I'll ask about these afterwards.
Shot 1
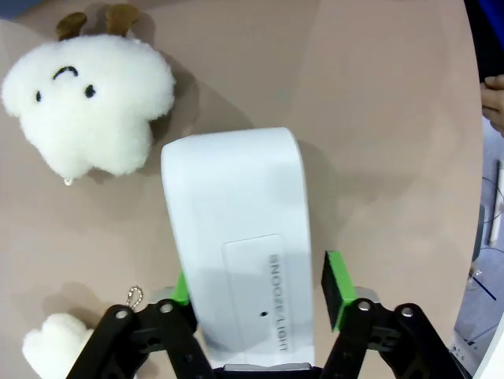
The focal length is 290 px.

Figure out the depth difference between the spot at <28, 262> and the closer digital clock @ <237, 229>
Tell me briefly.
Close to 64 millimeters.
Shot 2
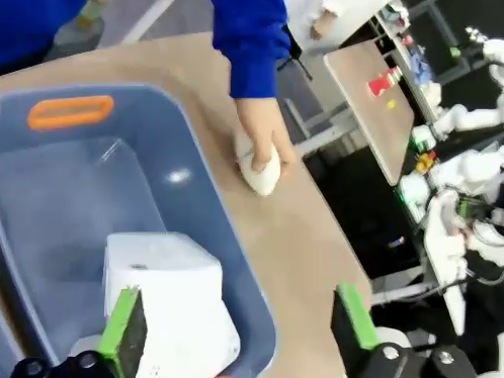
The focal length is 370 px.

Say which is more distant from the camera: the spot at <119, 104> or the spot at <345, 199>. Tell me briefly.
I'd go with the spot at <345, 199>.
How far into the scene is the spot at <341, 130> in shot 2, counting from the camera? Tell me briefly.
Depth: 1547 millimeters.
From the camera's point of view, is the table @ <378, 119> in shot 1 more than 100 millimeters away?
Yep.
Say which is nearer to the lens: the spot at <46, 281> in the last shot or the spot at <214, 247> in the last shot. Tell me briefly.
Going with the spot at <46, 281> in the last shot.
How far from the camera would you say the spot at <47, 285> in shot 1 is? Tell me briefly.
It's about 168 millimeters away.
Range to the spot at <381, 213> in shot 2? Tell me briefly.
The depth is 1565 millimeters.
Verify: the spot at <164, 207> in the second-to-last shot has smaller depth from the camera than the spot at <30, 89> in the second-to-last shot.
Nope.
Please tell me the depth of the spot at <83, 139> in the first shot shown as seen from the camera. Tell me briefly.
I'd say 115 millimeters.
